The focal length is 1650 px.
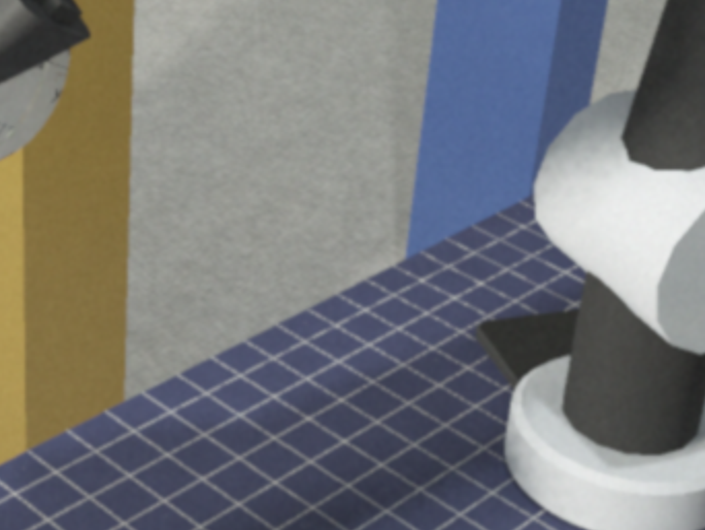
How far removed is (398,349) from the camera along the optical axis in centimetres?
93.5

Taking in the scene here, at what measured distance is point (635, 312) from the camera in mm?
770

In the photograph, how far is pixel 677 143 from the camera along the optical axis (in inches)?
28.94

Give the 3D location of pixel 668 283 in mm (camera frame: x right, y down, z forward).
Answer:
(138, 8, 730)

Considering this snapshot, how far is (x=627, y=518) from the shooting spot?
0.801 m

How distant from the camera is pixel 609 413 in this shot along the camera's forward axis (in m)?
0.805

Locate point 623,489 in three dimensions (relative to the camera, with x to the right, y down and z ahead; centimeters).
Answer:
(12.9, 10.7, 79.4)

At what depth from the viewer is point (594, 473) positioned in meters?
0.798

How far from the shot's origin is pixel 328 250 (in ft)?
8.444

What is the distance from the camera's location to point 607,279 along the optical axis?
768mm

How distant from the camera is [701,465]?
2.659 feet

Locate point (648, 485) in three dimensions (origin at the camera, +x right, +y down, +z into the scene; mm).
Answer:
(140, 105, 794)
